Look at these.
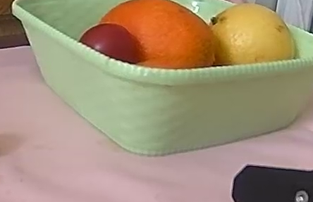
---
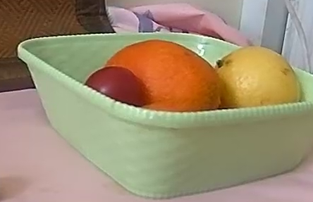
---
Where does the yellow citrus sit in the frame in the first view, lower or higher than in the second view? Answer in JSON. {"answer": "higher"}
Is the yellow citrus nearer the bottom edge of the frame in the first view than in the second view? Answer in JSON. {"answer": "no"}
